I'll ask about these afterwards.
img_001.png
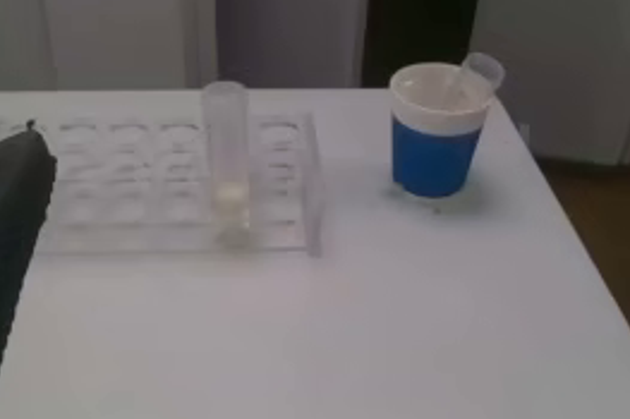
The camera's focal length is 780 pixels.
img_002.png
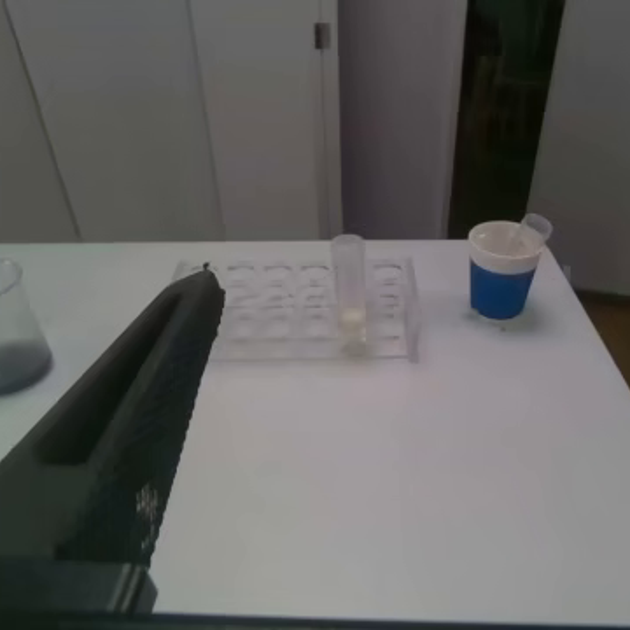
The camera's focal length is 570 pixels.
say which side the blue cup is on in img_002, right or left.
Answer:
Right
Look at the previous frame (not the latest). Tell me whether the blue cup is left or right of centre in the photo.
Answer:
Right
